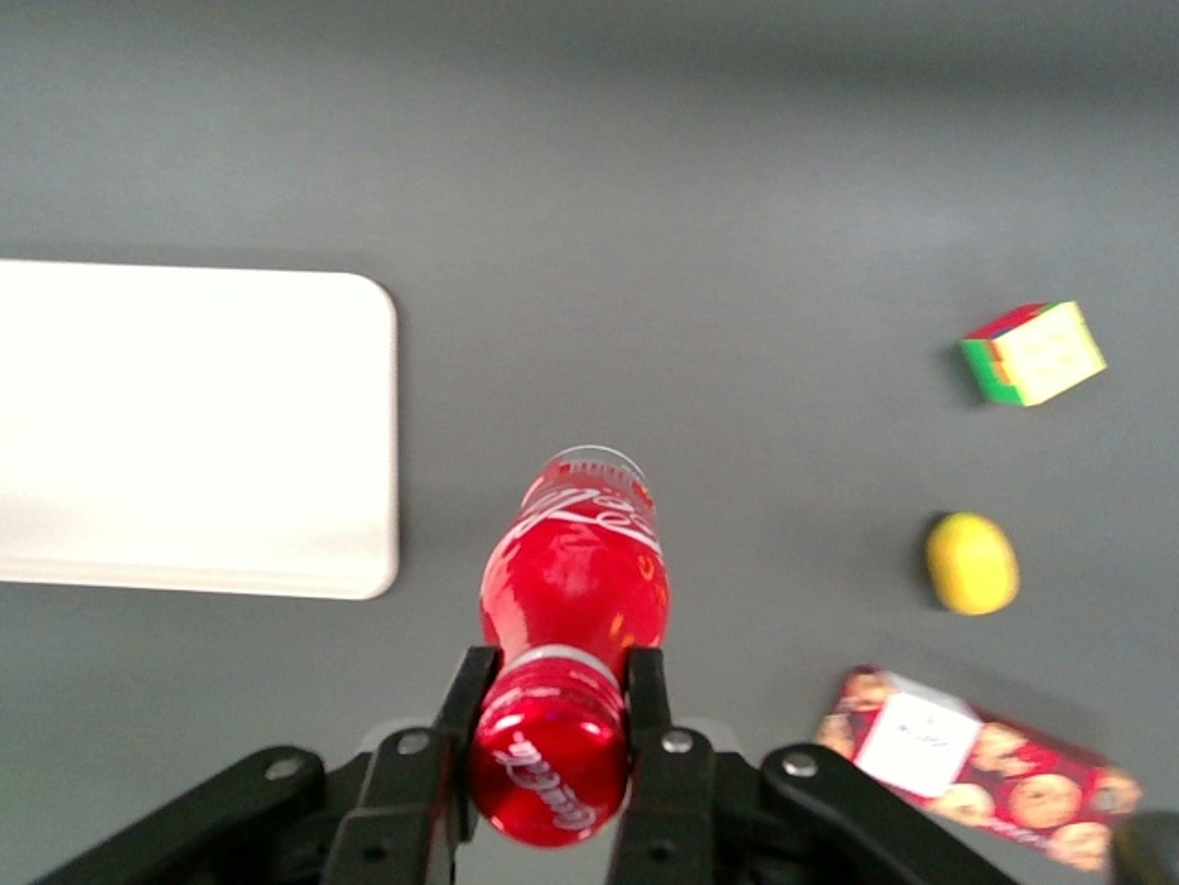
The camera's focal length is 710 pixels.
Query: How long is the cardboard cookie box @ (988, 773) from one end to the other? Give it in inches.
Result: 9.3
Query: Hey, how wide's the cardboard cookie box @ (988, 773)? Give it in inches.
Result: 3.6
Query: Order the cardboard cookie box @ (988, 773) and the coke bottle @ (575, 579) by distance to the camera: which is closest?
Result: coke bottle
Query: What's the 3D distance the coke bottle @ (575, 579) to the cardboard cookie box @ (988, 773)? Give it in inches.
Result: 22.1
